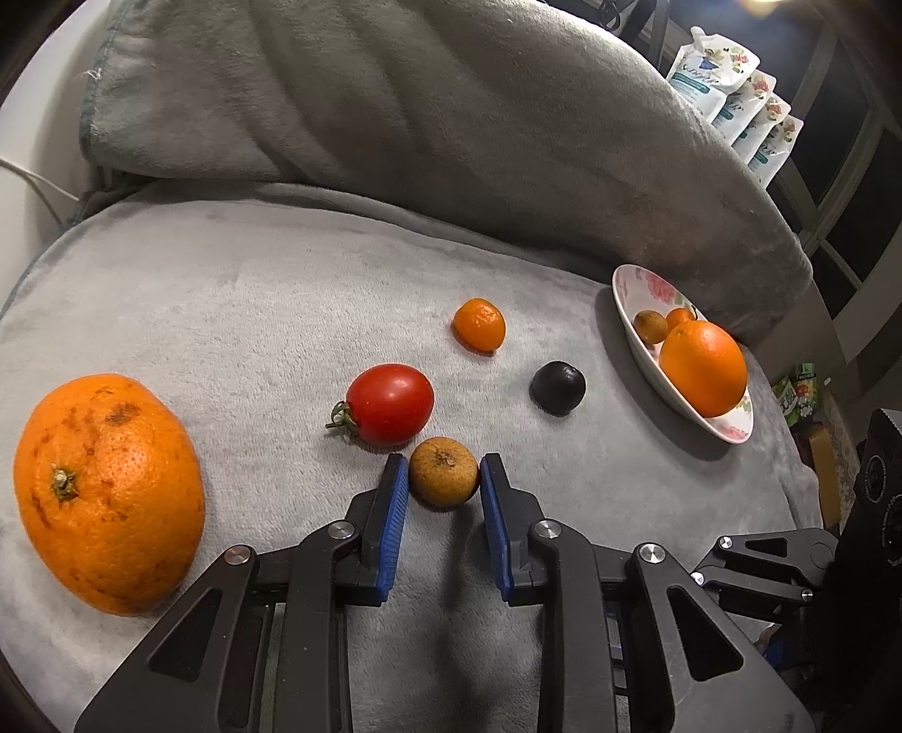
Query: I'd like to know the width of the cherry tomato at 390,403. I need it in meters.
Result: 0.032 meters
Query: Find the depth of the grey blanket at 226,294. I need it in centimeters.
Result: 14.6 centimeters
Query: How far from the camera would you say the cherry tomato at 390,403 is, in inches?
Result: 4.7 inches
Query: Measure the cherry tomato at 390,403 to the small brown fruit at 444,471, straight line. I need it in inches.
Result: 1.2 inches
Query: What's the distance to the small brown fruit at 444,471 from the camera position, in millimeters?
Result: 118 millimeters
